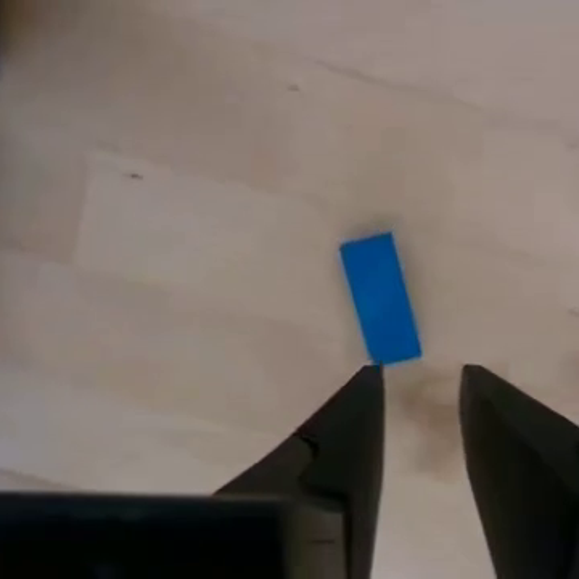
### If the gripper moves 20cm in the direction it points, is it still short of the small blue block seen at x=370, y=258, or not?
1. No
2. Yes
1

